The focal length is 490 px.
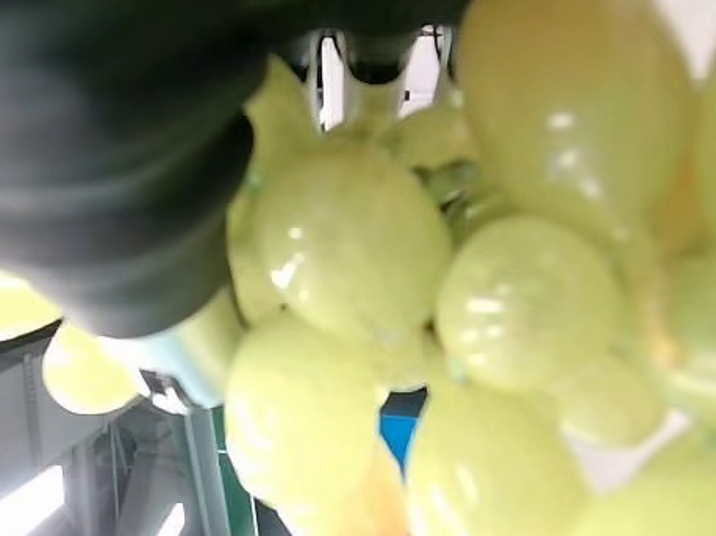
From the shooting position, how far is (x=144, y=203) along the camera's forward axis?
6.5 centimetres

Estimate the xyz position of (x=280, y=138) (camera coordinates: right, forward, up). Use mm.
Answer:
(-17, 106, 27)

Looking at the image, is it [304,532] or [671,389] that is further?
[304,532]

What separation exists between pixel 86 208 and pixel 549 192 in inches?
2.47

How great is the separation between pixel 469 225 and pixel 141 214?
5.0 centimetres

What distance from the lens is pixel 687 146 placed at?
6.9 centimetres

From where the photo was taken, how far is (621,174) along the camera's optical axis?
0.226 feet

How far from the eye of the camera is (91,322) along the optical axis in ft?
0.26

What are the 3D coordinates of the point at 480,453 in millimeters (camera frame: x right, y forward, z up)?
(18, 76, -28)

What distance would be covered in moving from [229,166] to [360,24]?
0.103 ft

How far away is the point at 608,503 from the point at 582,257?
0.110 feet

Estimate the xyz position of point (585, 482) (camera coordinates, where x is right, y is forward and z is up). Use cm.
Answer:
(3.4, 7.7, -3.2)

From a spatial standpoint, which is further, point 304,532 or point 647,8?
point 304,532

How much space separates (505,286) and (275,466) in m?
0.05

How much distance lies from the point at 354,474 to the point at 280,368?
0.093 ft

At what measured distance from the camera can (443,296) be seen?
0.256 feet

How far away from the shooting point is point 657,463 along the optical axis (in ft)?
0.23

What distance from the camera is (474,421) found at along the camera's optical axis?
7.8cm

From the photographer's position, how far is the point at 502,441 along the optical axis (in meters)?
0.08

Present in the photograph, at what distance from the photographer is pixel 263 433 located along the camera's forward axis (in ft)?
0.28
